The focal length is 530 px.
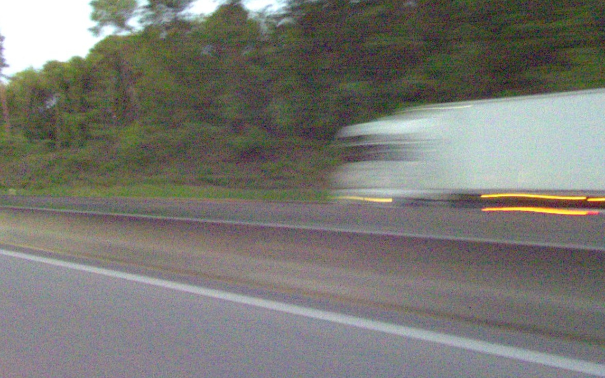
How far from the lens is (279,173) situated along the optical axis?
39.2 metres

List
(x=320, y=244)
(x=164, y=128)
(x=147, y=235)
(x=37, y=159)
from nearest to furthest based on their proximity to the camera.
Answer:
(x=320, y=244) < (x=147, y=235) < (x=164, y=128) < (x=37, y=159)

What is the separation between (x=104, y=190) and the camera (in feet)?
156

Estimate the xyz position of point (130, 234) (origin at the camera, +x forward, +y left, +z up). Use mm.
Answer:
(8961, 3014, -768)

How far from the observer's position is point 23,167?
222ft

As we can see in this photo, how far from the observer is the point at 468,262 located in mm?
5667

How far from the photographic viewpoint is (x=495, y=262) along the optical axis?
5.55 metres

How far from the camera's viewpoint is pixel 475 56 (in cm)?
3698

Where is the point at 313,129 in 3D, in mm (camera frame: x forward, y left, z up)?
(41107, -713, 4532)

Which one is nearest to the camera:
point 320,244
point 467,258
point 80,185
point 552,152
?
point 467,258

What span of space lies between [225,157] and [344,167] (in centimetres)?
1294

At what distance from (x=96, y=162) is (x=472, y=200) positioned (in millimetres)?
50233

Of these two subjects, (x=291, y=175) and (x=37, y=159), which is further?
(x=37, y=159)

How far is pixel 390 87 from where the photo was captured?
129 ft

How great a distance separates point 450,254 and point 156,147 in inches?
1827

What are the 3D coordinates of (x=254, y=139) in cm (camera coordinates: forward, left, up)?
(4296, 401, 397)

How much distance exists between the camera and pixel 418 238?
19.7 feet

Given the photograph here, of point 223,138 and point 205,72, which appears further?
point 205,72

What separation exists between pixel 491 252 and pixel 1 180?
238 ft

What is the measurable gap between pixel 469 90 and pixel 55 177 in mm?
45391

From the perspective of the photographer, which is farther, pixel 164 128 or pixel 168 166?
pixel 164 128

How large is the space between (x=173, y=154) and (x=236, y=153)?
32.7 feet

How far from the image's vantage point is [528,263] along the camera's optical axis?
539cm
